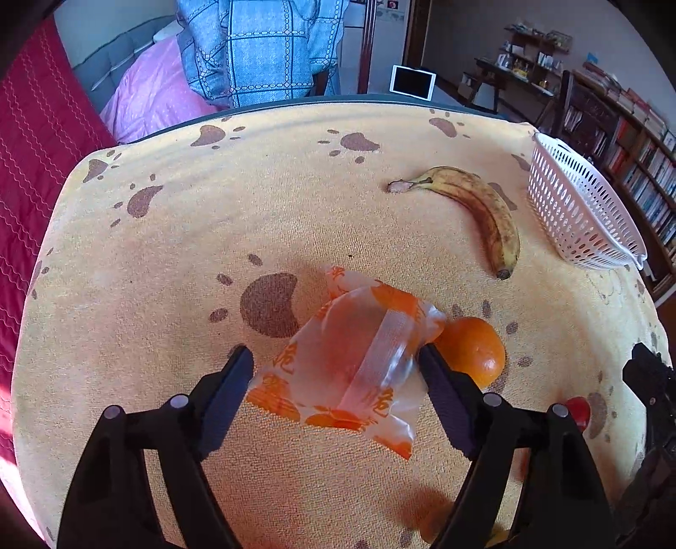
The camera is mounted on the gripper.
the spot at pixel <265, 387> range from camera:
10.2 cm.
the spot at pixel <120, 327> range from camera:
13.2 cm.
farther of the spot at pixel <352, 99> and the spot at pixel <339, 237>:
The spot at pixel <352, 99>.
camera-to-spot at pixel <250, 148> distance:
23.7 cm.
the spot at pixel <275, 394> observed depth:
10.1 cm.
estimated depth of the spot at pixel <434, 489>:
10.1 cm.
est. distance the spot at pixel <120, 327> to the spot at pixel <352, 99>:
39.4 cm.
